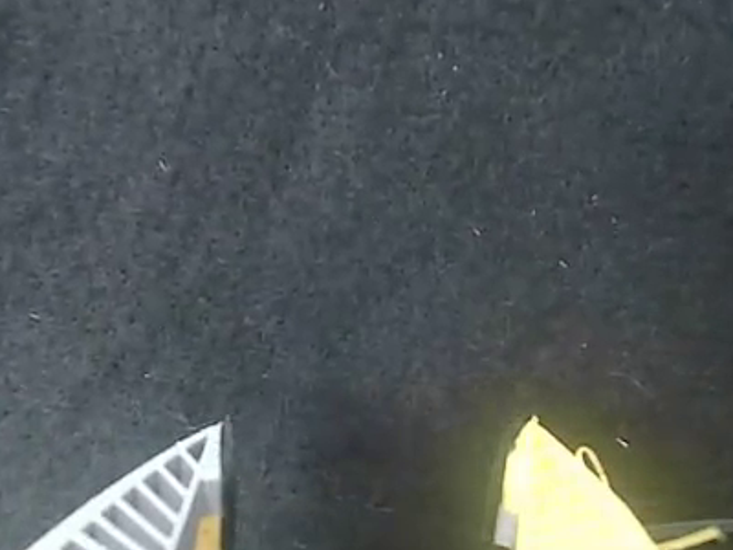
(1) Report the depth value at pixel column 543, row 125. Use mm.
Solution: 151 millimetres
(2) distance camera pixel column 435, row 261
Use mm.
Solution: 147 millimetres
(3) What's the distance to pixel column 578, row 178 from the camera position (mm)?
Solution: 150 millimetres
(4) Is pixel column 724, row 345 in excess of 110 millimetres from the lens? (Y/N)
Solution: Y
(5) From this vantage point, how far off is pixel column 589, row 180 (mm)?
Solution: 150 millimetres
(6) Is distance camera to pixel column 559, row 145 smaller than 98 millimetres? (Y/N)
Solution: N
(7) Depth estimate for pixel column 143, row 418, please. Use mm.
Solution: 142 millimetres
